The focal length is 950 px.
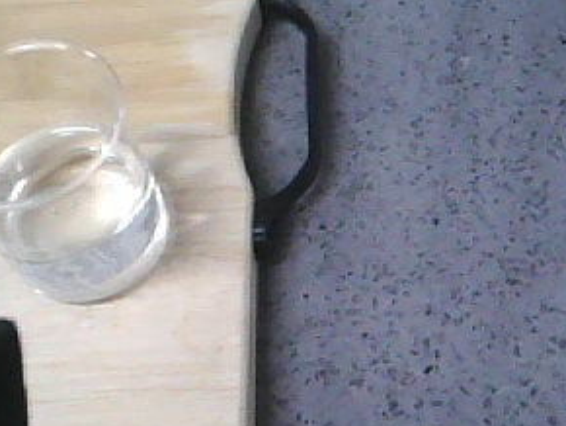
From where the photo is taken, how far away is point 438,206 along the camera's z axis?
0.297 m

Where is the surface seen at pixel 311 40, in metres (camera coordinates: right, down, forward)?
(0.010, -0.059, 0.324)

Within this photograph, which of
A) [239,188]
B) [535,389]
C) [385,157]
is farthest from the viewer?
[385,157]

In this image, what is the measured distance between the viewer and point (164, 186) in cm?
29.2

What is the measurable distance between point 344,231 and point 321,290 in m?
0.021

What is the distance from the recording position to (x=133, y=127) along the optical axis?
0.304m

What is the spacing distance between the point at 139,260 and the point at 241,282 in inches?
1.16

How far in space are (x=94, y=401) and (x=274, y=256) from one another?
0.221ft

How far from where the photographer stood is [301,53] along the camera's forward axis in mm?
334

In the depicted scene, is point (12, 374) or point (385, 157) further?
point (385, 157)

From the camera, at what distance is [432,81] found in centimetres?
32.1

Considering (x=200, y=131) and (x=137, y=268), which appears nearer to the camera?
(x=137, y=268)

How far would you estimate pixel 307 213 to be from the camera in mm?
301

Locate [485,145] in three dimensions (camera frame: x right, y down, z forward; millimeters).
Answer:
(66, -22, 306)

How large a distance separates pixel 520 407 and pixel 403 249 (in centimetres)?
5.8

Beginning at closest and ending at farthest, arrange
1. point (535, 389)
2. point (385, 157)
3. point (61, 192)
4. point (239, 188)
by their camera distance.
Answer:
point (61, 192), point (535, 389), point (239, 188), point (385, 157)

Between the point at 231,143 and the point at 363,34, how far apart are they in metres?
0.072

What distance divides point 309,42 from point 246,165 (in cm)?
4.9

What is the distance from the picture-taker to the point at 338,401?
26.9 centimetres

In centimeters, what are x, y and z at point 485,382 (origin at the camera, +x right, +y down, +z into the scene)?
(5.6, 4.7, 26.7)

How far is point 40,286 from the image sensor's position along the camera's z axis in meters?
0.273

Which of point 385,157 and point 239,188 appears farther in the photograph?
point 385,157

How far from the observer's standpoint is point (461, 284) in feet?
0.928
